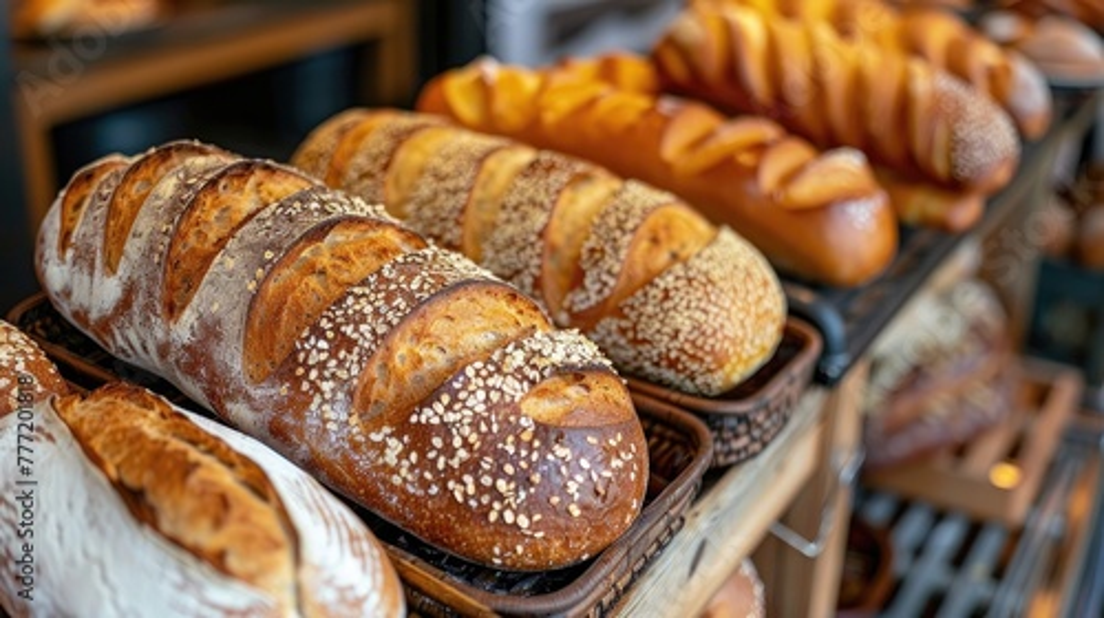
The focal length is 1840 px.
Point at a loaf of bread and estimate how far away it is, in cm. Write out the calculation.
Position in the image: (352, 349)
Endpoints: (60, 195), (639, 508)
Apparent size = sqrt((639 - 60)^2 + (508 - 195)^2) = 658 px
Real size: about 27.0 cm
Distance = focal length * real size / apparent size = 1840 * 27.0 / 658 = 75.5 cm
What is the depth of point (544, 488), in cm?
73.0
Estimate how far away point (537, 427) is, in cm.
73.5
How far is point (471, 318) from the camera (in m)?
0.762
